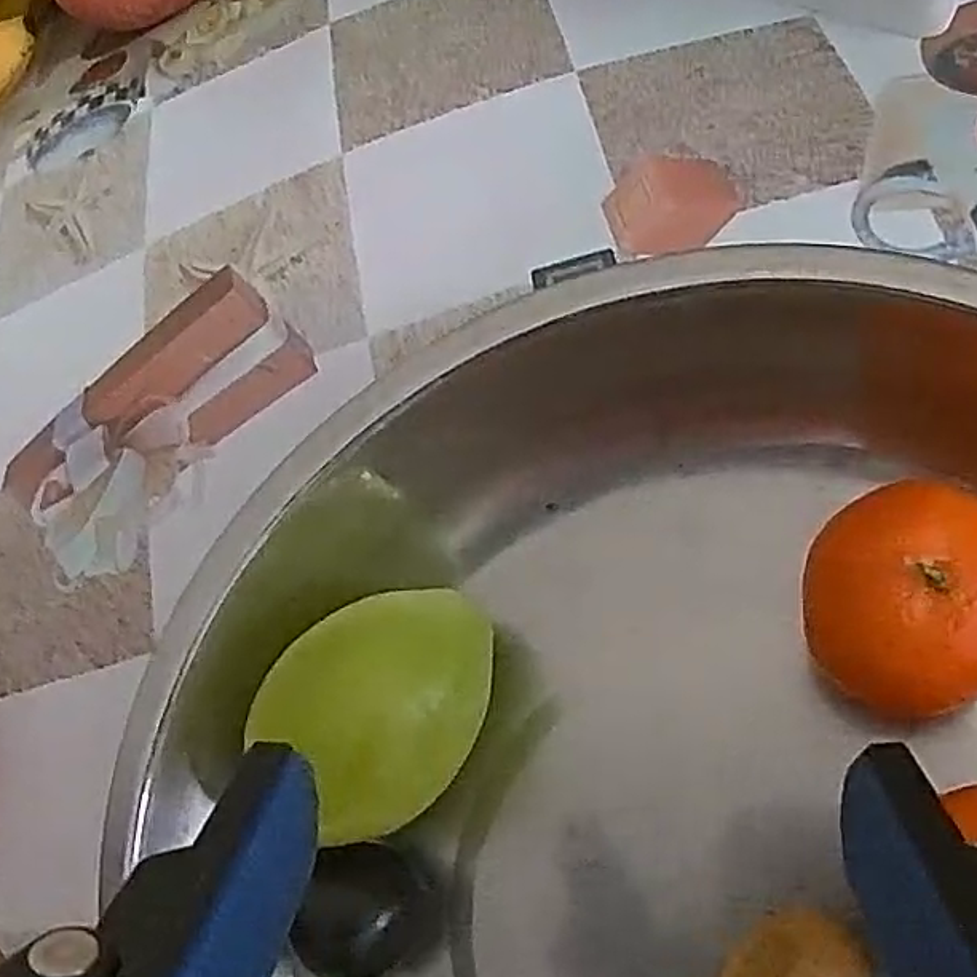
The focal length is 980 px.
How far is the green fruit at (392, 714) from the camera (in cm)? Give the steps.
Actual size ≈ 3.7 cm
Opposite edges: (322, 621), (446, 786)
Size in the image = √((446 - 322)² + (786 - 621)²) = 206 px
Depth = focal length × actual size / size in the image = 980 × 3.7 / 206 = 17.6 cm
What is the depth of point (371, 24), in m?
0.272
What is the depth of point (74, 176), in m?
0.287
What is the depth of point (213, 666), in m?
0.179
